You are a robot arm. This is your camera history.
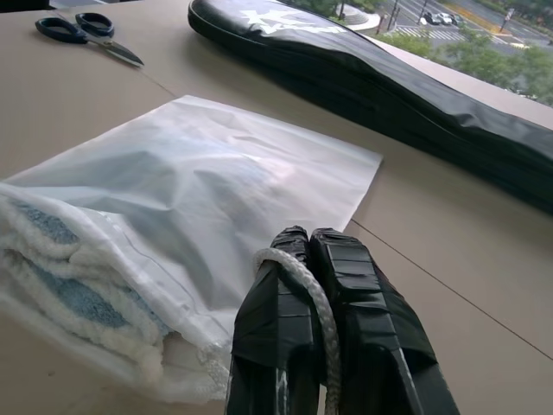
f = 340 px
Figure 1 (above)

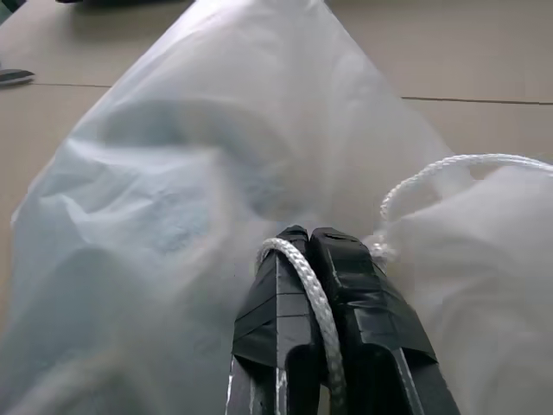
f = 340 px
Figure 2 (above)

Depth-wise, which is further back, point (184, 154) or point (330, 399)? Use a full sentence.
Between point (184, 154) and point (330, 399), the object deeper in the scene is point (184, 154).
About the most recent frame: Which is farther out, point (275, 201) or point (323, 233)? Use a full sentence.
Of point (275, 201) and point (323, 233), the more distant from the viewpoint is point (275, 201).
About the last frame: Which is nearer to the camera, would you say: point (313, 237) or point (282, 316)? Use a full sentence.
Checking point (313, 237) against point (282, 316), the one with less depth is point (282, 316).
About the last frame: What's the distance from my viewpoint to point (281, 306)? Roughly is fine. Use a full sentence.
The camera sees point (281, 306) at a depth of 6 cm.
